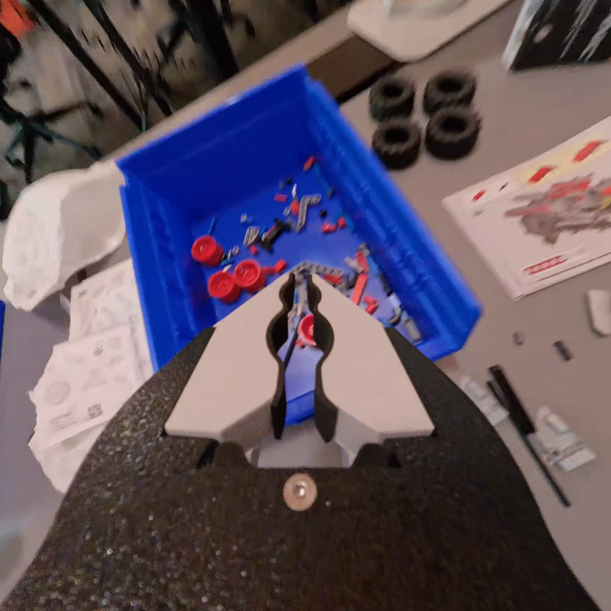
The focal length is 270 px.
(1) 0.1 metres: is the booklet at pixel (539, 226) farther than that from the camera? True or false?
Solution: True.
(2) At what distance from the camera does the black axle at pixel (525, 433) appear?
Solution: 0.217 metres.
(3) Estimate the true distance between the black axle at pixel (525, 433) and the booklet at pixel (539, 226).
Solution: 0.192 metres.
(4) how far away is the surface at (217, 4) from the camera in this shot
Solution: 1.553 metres.
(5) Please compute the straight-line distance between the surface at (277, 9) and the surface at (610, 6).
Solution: 2.083 metres.
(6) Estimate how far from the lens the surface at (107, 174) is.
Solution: 0.346 metres.
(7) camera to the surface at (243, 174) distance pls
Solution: 0.328 metres.
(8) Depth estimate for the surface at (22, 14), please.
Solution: 2.332 metres.
